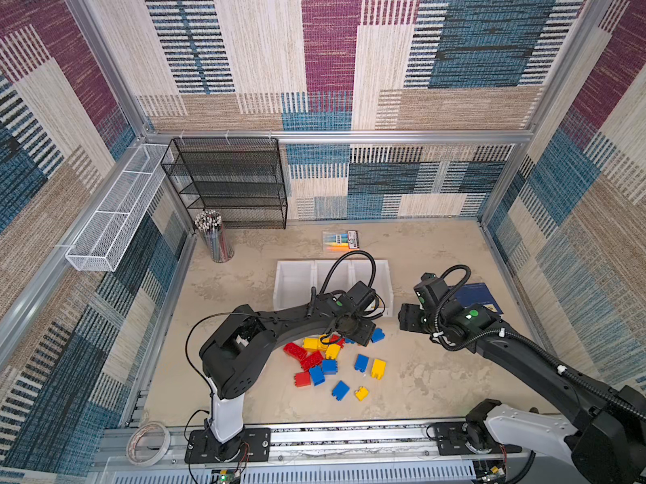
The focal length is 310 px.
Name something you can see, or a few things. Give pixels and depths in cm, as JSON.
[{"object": "blue lego in bin", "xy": [318, 377], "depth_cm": 83.2}, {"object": "blue lego", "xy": [339, 391], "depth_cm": 82.3}, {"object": "pencil cup with pencils", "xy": [209, 221], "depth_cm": 97.6}, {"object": "small yellow lego", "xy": [362, 393], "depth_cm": 81.8}, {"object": "small red lego", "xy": [302, 379], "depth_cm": 84.7}, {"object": "black wire shelf rack", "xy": [239, 180], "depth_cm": 111.2}]
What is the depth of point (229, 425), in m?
0.612
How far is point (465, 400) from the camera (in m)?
0.813
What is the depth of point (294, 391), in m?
0.830
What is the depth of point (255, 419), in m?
0.791
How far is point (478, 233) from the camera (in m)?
1.188
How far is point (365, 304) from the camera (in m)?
0.733
